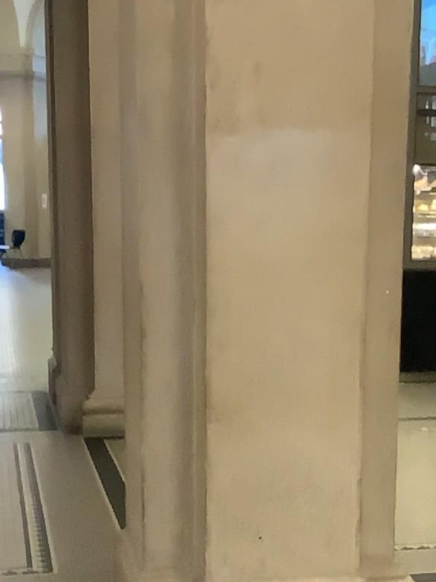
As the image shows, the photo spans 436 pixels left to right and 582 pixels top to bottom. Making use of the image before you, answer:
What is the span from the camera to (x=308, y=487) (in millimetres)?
3862

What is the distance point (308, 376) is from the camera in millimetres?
3817

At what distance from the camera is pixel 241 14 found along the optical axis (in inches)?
145

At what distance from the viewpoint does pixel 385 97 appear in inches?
156

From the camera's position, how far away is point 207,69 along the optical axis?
3680mm

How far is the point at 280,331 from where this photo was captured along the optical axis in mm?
3773

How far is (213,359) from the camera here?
148 inches

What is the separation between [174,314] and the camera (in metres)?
3.79
